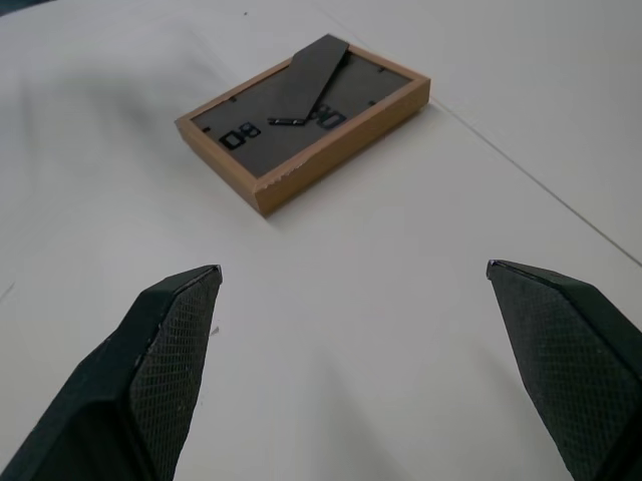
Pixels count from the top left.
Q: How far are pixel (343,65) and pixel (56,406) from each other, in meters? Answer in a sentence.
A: A string stretched from pixel (343,65) to pixel (56,406) would measure 0.315 m.
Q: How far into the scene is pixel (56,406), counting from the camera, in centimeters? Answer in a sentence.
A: The estimated depth of pixel (56,406) from the camera is 5.5 cm.
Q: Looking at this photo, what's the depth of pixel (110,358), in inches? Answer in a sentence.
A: The depth of pixel (110,358) is 2.4 in.
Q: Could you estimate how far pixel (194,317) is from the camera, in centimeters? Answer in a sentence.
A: The depth of pixel (194,317) is 8.3 cm.
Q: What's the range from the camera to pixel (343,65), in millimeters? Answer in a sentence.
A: The camera is separated from pixel (343,65) by 317 mm.
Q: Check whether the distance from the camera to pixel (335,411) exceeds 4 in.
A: Yes.
